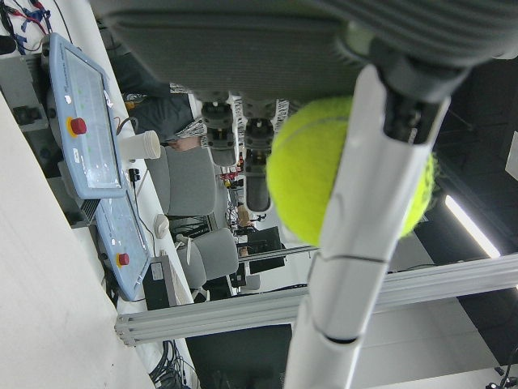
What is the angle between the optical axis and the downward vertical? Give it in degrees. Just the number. 89
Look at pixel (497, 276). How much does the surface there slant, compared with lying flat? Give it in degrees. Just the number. 89
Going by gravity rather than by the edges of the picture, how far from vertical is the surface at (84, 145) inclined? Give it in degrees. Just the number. 87
